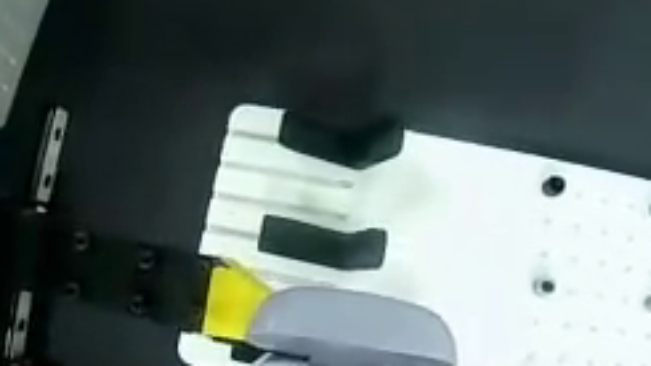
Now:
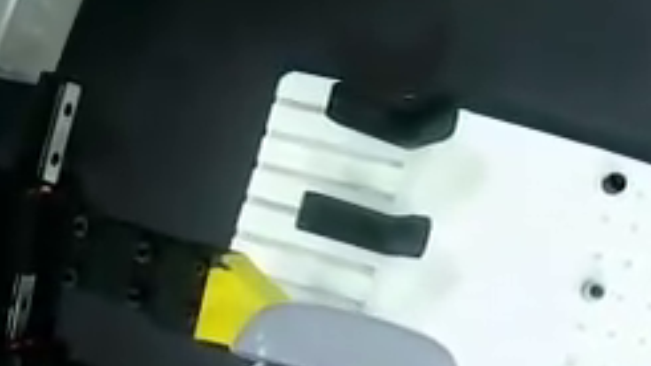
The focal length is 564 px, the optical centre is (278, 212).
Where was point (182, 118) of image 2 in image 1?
[137, 154]
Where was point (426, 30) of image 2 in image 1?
[366, 58]
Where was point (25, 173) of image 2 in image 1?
[19, 194]
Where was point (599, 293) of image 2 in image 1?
[549, 288]
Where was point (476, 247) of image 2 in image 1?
[432, 255]
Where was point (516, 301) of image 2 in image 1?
[472, 303]
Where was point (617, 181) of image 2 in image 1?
[556, 184]
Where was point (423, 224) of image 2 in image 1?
[380, 236]
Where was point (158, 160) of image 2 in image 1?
[116, 196]
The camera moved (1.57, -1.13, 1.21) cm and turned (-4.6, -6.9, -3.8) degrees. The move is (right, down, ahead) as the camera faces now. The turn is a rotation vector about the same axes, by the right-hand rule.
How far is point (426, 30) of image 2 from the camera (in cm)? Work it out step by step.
Match in image 1: (366, 58)
Lens distortion: too large to triangulate
Depth by eye ≈ 31.6 cm
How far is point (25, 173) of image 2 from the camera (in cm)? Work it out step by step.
Match in image 1: (19, 194)
Lens distortion: too large to triangulate
Depth by eye ≈ 14.9 cm
